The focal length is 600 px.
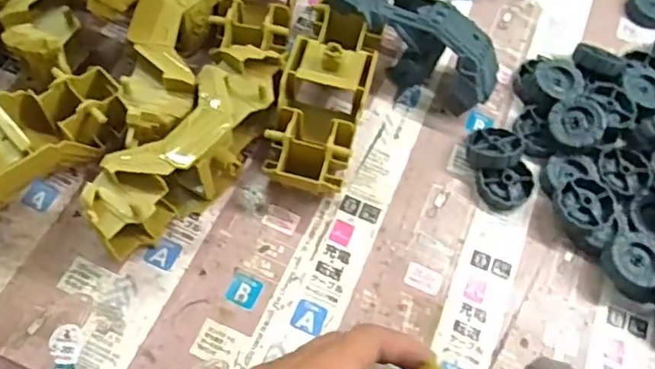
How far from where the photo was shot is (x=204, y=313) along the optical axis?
1.207ft

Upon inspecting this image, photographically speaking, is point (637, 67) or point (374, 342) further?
point (637, 67)

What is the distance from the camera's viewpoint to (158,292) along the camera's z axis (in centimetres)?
37.3

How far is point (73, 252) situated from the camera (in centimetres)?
38.3

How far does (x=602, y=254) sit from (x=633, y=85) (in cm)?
14.5

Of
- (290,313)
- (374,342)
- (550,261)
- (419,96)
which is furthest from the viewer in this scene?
(419,96)

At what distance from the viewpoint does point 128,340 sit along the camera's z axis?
35.8 centimetres

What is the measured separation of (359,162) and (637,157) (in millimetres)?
209

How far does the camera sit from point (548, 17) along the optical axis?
0.520m

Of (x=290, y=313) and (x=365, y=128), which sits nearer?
(x=290, y=313)

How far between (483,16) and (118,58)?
29.9cm

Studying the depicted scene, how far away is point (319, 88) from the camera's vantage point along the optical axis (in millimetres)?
455

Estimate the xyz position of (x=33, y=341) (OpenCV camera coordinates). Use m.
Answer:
(-0.178, 0.095, 0.354)

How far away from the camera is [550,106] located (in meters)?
0.446

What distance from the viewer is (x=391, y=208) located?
1.365ft

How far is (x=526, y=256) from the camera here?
41.1cm

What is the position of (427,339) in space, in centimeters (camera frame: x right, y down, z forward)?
(6.3, 9.8, 37.5)

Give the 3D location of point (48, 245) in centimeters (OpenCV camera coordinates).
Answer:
(-18.2, 4.0, 38.4)

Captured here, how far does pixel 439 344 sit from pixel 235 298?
5.18 inches

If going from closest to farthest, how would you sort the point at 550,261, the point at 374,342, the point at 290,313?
the point at 374,342, the point at 290,313, the point at 550,261

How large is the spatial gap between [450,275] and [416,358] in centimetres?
8.9

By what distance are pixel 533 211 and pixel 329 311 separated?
165 mm
